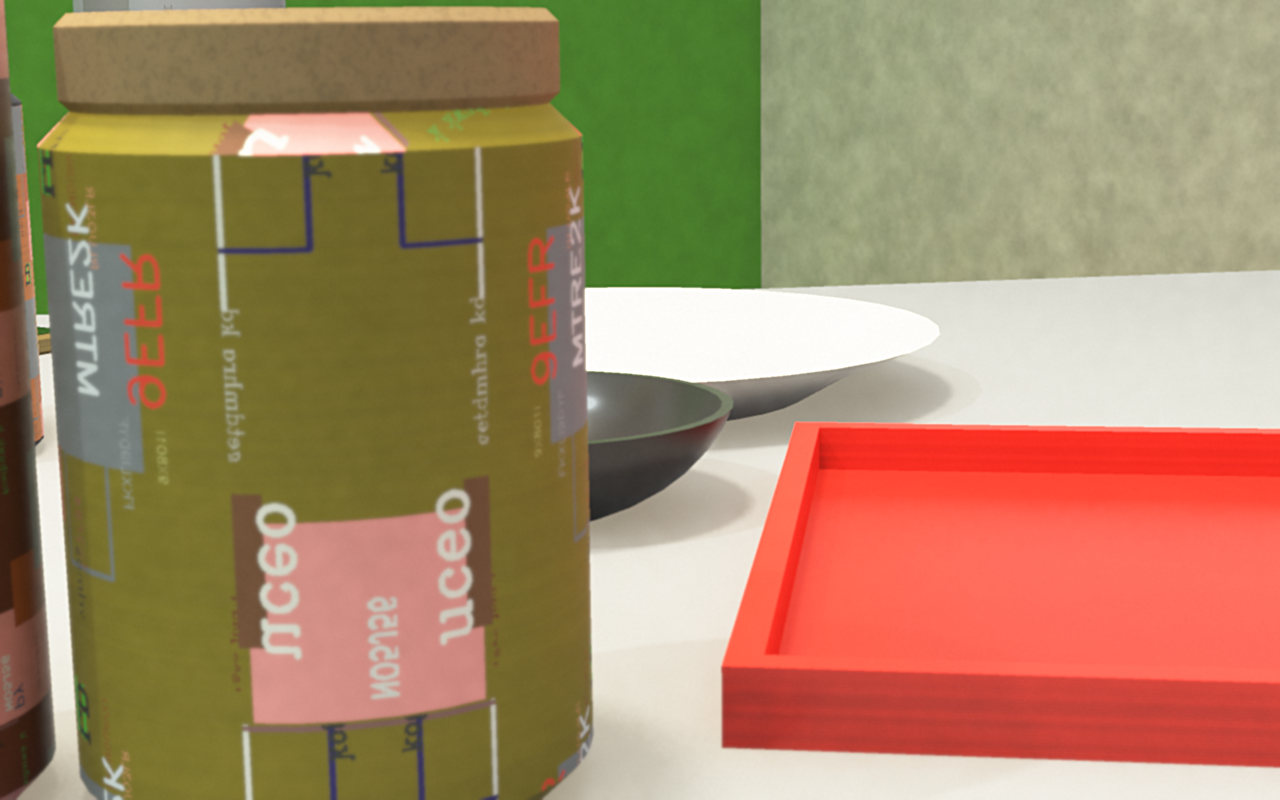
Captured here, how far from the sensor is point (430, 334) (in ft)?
0.940

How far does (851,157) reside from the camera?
370.4 cm

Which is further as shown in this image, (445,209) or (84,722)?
(84,722)

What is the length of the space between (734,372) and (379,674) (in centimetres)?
42.7

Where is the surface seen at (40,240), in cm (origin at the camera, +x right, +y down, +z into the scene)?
(-96.1, -25.6, 317.8)

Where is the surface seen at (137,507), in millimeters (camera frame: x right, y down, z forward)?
(-74, 16, 292)

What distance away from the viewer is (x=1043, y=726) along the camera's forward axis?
33.9 centimetres

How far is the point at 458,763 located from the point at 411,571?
32 millimetres

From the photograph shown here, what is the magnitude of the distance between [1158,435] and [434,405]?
30.5cm

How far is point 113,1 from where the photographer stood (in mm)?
805

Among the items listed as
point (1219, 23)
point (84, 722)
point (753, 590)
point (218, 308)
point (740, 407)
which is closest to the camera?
point (218, 308)

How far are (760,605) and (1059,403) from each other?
1.016ft

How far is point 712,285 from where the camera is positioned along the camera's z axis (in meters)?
3.918

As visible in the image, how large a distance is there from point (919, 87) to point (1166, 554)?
3144 millimetres

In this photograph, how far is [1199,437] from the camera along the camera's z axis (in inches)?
21.22

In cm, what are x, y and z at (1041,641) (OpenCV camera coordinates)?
(8.0, 4.8, 39.6)

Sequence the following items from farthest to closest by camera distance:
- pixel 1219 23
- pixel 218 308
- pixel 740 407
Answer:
pixel 1219 23 → pixel 740 407 → pixel 218 308

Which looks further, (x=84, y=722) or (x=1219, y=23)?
(x=1219, y=23)

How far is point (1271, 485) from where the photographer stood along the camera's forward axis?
0.528 m

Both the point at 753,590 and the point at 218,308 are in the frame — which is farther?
the point at 753,590

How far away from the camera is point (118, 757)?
0.997 ft

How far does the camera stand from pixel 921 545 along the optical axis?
47.1 centimetres

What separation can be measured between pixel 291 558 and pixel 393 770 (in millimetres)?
36
